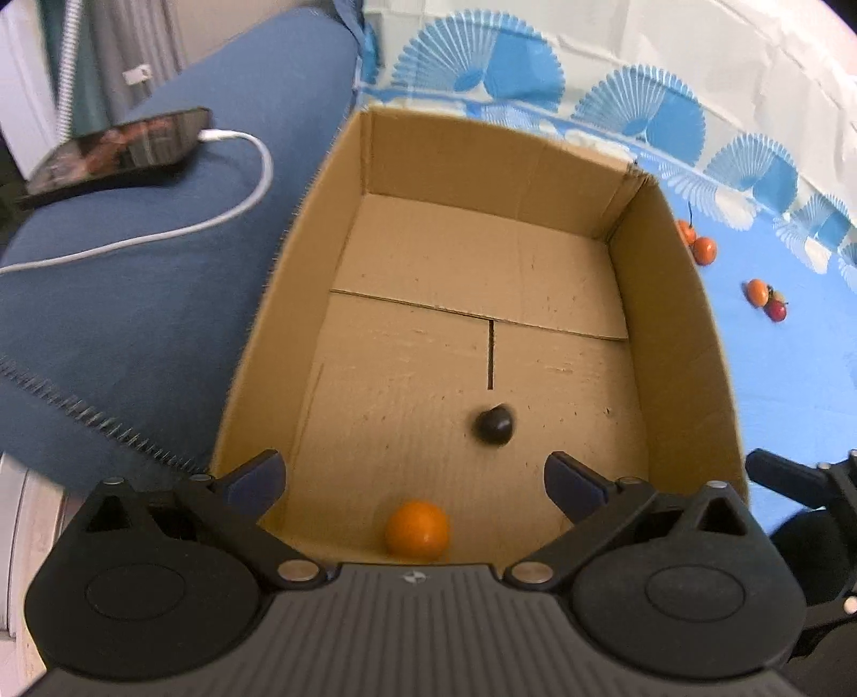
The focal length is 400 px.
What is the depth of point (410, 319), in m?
0.317
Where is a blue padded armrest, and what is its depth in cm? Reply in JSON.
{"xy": [135, 337], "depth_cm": 16.9}
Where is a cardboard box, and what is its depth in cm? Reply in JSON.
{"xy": [456, 269], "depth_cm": 34.5}
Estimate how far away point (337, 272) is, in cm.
32.6
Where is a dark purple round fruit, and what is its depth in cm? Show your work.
Pixel: (495, 424)
Endpoints: (477, 435), (513, 419)
Apparent span = √((513 − 477)² + (435 − 419)²) = 39 px
Physical span ≈ 2.8 cm
Distance from the camera = focal length × physical span / apparent span = 400 × 2.8 / 39 = 28.7 cm
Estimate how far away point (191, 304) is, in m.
0.203
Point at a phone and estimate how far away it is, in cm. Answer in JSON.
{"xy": [138, 153], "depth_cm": 18.7}
